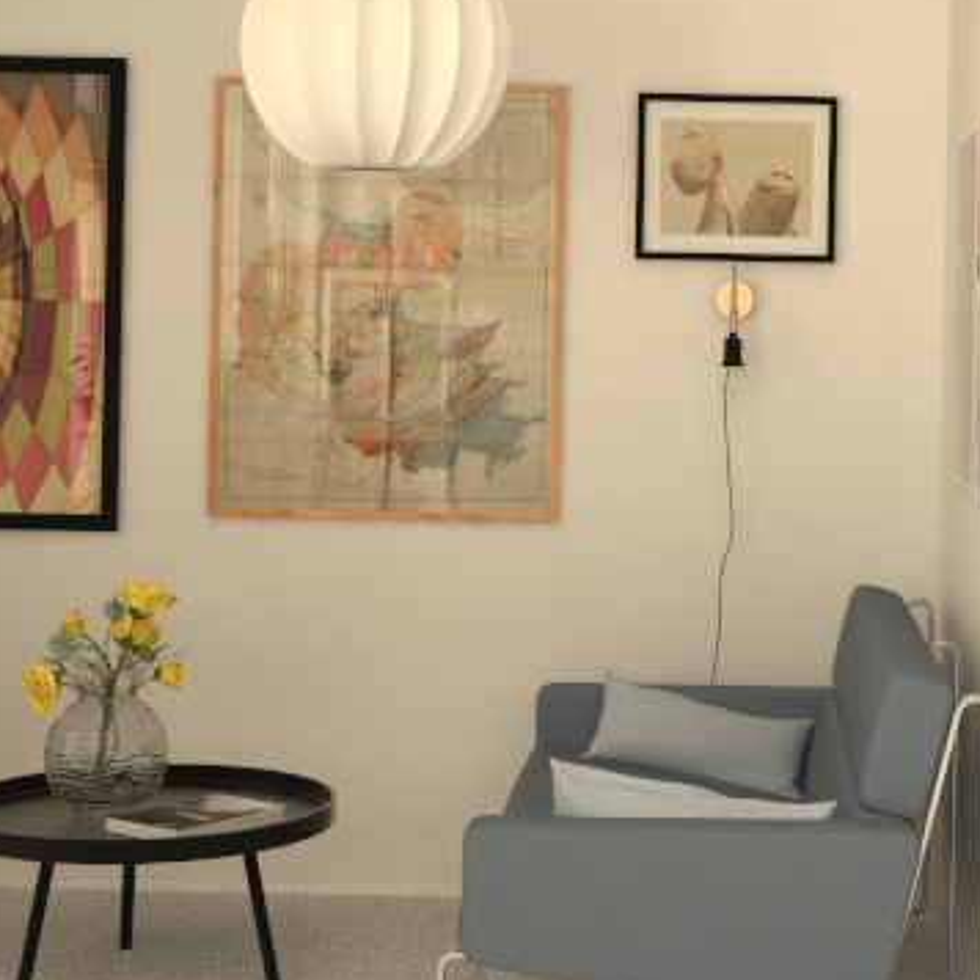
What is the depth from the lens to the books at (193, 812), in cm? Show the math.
Opposite edges: (103, 827), (283, 805)
Physical span across the view ~ 36.1 cm
Span in the image = sqrt((283 - 103)**2 + (827 - 805)**2) = 181 px
Focal length ~ 2440 px
Distance = focal length * physical span / span in the image = 2440 * 36.1 / 181 = 486.7 cm
